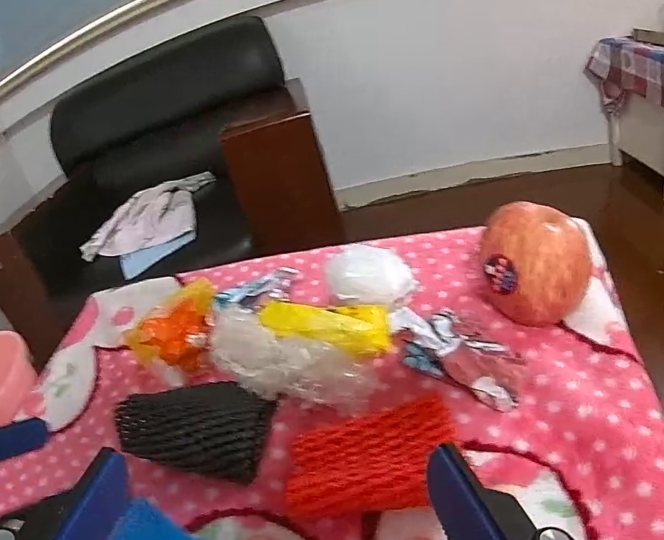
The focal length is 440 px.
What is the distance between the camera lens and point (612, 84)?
1318 millimetres

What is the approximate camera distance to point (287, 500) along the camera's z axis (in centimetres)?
18.4

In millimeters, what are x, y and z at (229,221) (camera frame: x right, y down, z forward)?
(-220, -107, 941)

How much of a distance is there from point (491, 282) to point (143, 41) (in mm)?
1444

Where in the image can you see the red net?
(367,460)

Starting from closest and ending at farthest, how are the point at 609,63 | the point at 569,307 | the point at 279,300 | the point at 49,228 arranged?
1. the point at 569,307
2. the point at 279,300
3. the point at 49,228
4. the point at 609,63

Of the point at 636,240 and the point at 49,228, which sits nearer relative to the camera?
the point at 49,228

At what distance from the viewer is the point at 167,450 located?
0.762 feet

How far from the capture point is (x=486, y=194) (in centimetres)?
153.6

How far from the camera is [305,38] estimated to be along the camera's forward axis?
133.9 centimetres

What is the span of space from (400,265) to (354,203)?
139.4 cm

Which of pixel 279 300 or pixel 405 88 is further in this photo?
pixel 405 88

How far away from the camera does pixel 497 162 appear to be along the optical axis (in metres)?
1.59

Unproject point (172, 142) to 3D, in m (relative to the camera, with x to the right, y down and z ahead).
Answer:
(-0.466, -0.396, 1.233)

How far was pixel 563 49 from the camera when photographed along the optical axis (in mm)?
1351

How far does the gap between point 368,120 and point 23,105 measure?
4.244 ft

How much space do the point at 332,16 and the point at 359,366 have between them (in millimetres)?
1390

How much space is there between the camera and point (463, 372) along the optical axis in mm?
225
